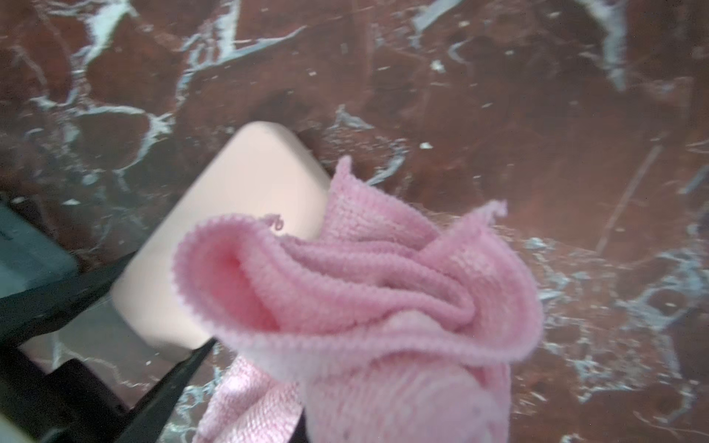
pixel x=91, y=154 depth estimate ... 182 millimeters
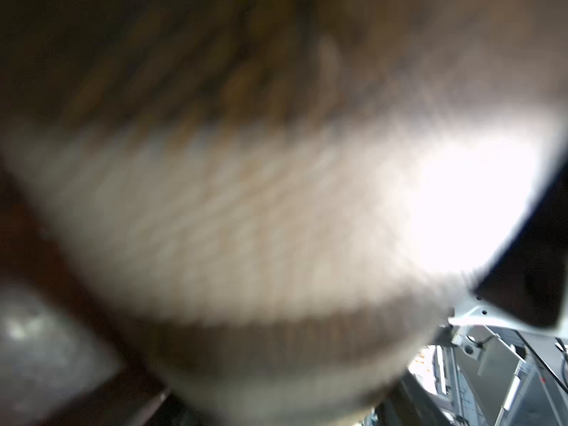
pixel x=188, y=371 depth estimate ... 59 millimeters
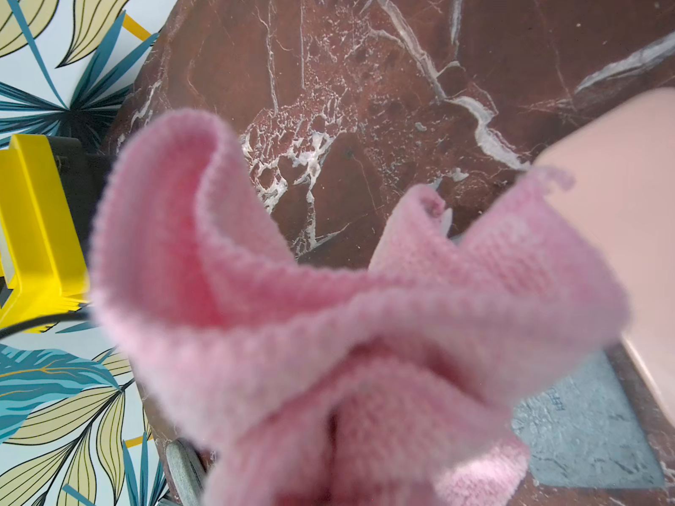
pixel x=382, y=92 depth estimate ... 236 millimeters
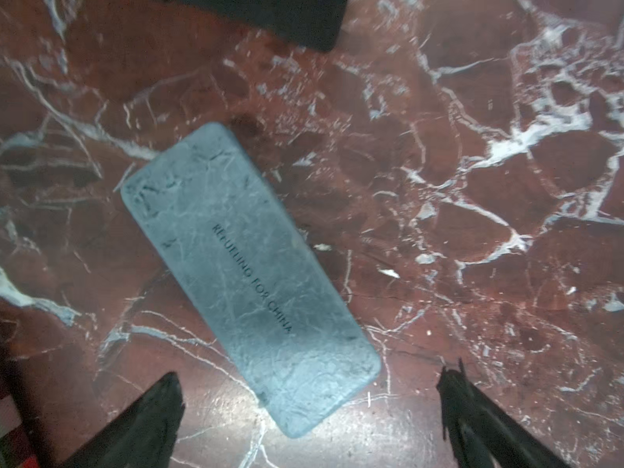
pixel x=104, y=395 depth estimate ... 160 millimeters
